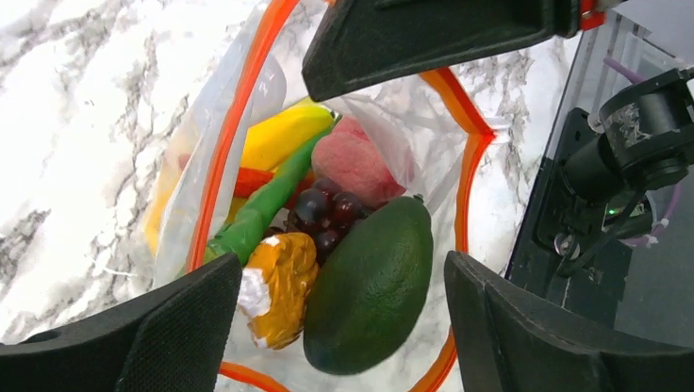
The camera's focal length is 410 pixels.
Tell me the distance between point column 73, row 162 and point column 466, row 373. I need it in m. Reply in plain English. The estimated distance from point column 466, row 373 to point column 73, row 162 is 0.361 meters.
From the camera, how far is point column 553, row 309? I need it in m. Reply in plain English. From the viewpoint of this photo, point column 553, row 309 is 0.089 meters away.
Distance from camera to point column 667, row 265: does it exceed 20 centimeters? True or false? true
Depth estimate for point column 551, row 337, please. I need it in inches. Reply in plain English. From the viewpoint of this photo, point column 551, row 337 is 2.8 inches away.
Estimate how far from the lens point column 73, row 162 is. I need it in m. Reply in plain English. The range from the camera to point column 73, row 162 is 0.350 meters.
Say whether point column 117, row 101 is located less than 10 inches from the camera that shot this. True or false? false
